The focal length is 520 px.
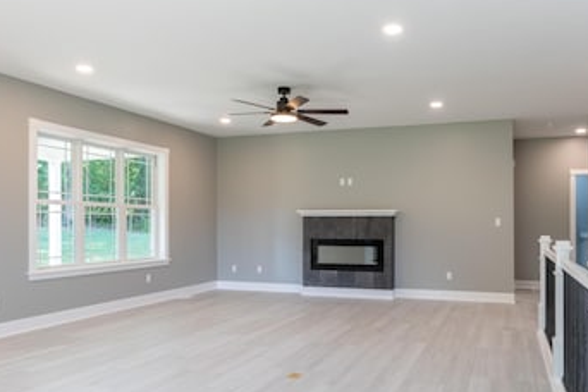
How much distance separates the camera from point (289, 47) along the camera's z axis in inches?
191

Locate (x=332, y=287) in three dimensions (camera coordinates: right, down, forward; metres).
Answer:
(0.65, 1.54, 8.57)

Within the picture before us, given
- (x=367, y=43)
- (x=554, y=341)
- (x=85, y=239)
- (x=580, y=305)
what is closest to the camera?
(x=580, y=305)

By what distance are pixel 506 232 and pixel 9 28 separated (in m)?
6.80

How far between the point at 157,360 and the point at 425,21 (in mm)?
3590

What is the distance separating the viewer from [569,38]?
4.55m

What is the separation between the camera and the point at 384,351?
4.81m

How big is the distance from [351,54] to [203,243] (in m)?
5.21

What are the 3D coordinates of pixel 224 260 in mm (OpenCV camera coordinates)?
(-1276, 1207, 9597)

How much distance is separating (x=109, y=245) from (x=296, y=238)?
125 inches

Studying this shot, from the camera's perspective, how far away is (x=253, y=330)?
5.74m

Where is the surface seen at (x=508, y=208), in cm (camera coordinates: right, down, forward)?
(328, 21, 792)

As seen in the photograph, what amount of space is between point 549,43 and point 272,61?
8.28 feet

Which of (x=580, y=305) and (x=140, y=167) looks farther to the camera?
(x=140, y=167)

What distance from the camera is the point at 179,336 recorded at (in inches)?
216

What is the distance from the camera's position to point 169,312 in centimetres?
700

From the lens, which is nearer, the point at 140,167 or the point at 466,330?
the point at 466,330

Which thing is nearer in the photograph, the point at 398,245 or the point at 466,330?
the point at 466,330

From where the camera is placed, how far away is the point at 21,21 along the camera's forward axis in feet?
14.1

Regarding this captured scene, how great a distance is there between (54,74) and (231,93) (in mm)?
1931

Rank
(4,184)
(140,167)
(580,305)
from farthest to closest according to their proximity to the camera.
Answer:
(140,167)
(4,184)
(580,305)

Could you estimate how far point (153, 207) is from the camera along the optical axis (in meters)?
8.26

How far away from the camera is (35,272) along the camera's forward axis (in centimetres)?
600
